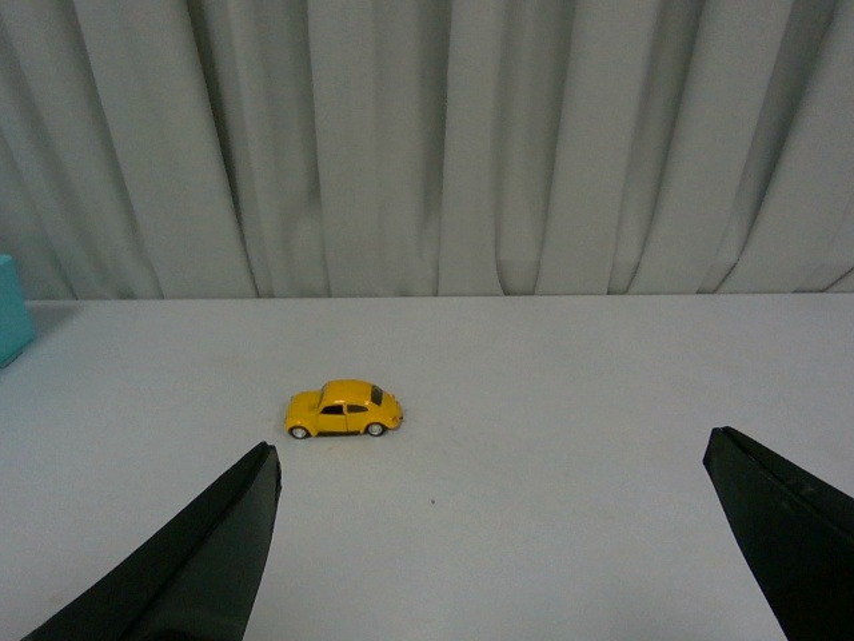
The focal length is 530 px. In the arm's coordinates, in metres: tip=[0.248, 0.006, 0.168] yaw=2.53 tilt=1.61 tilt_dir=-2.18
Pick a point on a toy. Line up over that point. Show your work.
Toy: pixel (344, 406)
Going straight down, the gripper lands: below the image
Error right in the image ≈ -0.080 m
Error up in the image ≈ 0.272 m
Image right, in the arm's axes = (cos(yaw), sin(yaw)) = (cos(2.53), sin(2.53)) = (-0.819, 0.574)
Image up, in the arm's axes = (-sin(yaw), cos(yaw)) = (-0.574, -0.819)
Move = error right × image right + error up × image up = -0.080 × (-0.819, 0.574) + 0.272 × (-0.574, -0.819) = (-0.091, -0.269) m
Target = tip + move = (0.248, 0.006) + (-0.091, -0.269) = (0.157, -0.263) m
Length of the move = √((-0.091)² + (-0.269)²) = 0.284 m
Lined up already (within 0.02 m)? 0.284 ≥ 0.02, so no
